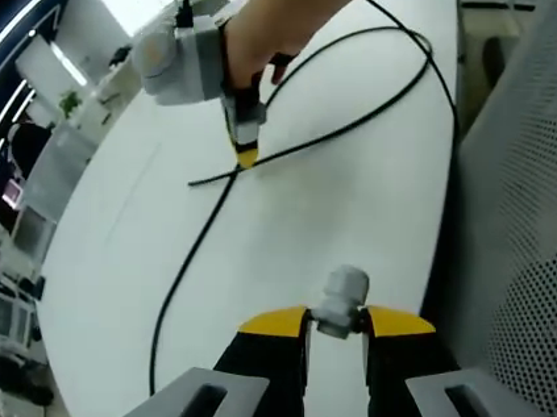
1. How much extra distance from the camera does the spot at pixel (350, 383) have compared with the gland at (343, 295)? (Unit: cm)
8.4
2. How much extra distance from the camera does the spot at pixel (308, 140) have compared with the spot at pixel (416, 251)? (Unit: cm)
13.2
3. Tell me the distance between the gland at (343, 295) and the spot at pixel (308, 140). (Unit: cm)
26.9
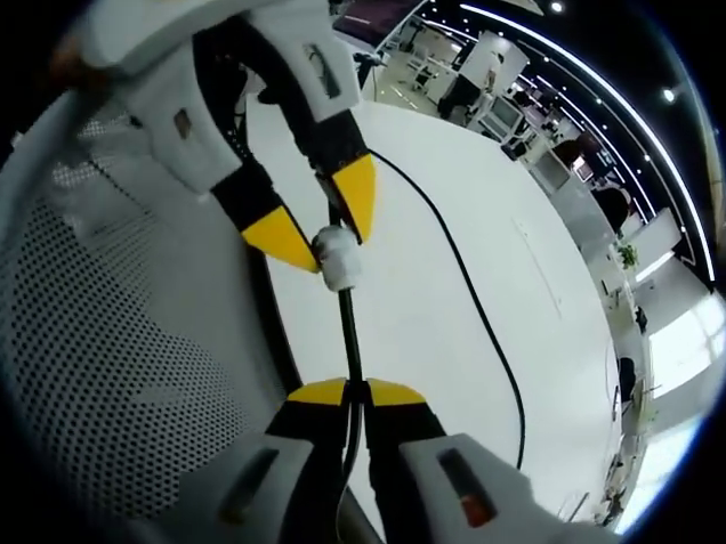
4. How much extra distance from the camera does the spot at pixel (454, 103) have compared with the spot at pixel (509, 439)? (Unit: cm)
277.7
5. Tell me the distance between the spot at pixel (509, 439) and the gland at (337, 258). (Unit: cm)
37.4
